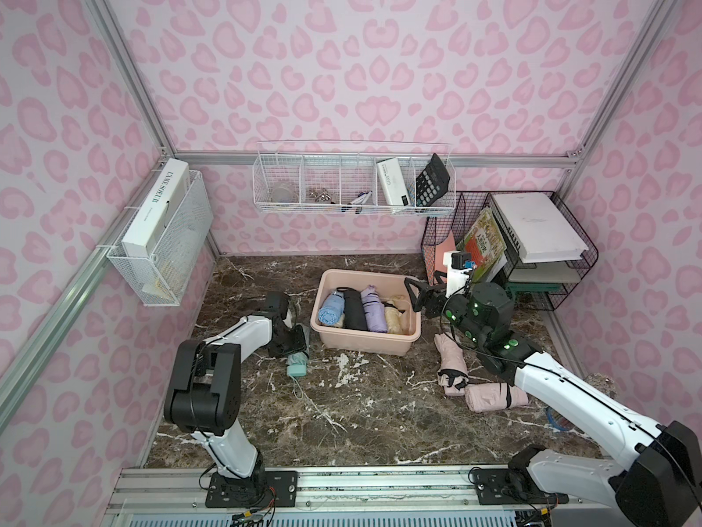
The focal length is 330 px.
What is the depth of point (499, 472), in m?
0.76
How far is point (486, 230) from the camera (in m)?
1.04
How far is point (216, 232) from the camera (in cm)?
119.9
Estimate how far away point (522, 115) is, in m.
0.90
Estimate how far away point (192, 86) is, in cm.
83.5
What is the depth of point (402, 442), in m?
0.82
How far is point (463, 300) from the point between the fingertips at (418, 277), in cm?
12.9
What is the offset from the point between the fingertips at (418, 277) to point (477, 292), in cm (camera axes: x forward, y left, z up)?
-17.9, -7.0, -2.7
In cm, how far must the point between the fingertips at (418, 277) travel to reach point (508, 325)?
22.7
